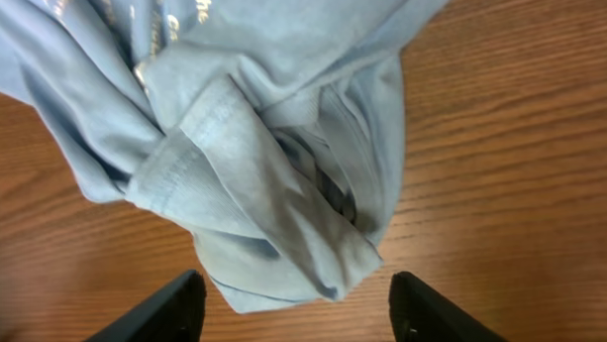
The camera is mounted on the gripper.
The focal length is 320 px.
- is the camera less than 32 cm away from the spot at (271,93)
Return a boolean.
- True
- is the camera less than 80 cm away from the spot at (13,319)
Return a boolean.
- True
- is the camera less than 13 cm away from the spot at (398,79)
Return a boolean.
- False
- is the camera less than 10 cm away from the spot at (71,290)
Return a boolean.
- False
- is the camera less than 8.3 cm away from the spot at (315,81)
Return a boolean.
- False
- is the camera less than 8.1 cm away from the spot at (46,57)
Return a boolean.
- False
